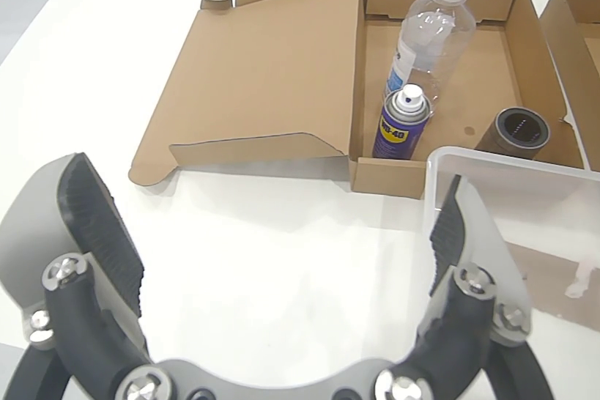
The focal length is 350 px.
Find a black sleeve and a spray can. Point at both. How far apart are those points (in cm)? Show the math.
Black sleeve: pixel (518, 130), depth ≈ 34.6 cm
Spray can: pixel (401, 124), depth ≈ 32.2 cm
Gap in the image plane ≈ 12.9 cm
Depth gap = 34.6 - 32.2 = 2.4 cm
Straight-line distance = sqrt(gap in the image plane^2 + depth gap^2) = sqrt(12.9^2 + 2.4^2) = 13.1 cm
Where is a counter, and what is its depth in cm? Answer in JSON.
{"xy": [253, 253], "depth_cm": 36.9}
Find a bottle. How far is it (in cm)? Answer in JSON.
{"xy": [431, 40], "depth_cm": 31.5}
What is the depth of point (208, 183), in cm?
41.8
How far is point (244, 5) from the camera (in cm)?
55.7
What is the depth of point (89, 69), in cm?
54.9
